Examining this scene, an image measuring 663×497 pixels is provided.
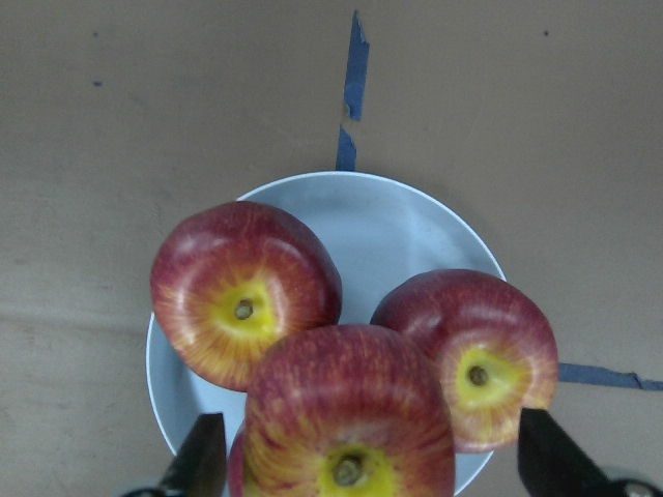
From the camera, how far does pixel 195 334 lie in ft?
0.573

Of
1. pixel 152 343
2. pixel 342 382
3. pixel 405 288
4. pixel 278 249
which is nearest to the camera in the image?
pixel 342 382

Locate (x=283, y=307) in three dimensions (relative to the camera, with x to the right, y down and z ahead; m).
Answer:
(-0.018, 0.021, 0.176)

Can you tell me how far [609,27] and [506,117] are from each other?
0.229ft

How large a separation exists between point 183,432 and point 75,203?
0.125m

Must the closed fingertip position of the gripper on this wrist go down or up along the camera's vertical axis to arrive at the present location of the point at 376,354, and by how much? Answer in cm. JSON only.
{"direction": "up", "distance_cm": 2.8}

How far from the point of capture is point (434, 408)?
13.6 centimetres

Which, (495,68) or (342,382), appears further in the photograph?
(495,68)

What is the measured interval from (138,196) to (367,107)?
0.402 feet

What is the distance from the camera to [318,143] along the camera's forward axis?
9.46 inches

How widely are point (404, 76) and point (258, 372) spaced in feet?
0.546

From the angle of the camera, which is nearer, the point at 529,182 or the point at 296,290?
the point at 296,290

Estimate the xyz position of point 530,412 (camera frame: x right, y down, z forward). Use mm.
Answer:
(57, 47, 139)

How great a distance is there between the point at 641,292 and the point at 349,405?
0.202 metres

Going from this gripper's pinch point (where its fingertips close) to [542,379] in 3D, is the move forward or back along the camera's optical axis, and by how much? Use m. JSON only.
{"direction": "forward", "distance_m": 0.025}

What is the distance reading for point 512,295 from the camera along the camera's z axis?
0.190m

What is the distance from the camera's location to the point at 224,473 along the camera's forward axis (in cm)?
14.4

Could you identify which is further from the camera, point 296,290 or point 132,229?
point 132,229

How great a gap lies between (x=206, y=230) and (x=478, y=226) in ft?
0.460

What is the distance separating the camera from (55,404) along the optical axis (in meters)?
0.245

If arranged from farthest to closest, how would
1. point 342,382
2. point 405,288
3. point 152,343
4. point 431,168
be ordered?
1. point 431,168
2. point 152,343
3. point 405,288
4. point 342,382

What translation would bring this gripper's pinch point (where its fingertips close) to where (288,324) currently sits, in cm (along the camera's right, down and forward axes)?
(-2.8, -3.0, 1.6)

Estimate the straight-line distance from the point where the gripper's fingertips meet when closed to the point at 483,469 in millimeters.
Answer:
135

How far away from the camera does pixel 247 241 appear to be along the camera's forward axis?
17.5 centimetres

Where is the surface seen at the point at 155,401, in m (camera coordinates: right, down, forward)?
(-0.083, 0.071, 0.225)

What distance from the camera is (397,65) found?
240 mm

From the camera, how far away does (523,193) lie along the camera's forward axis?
0.809 feet
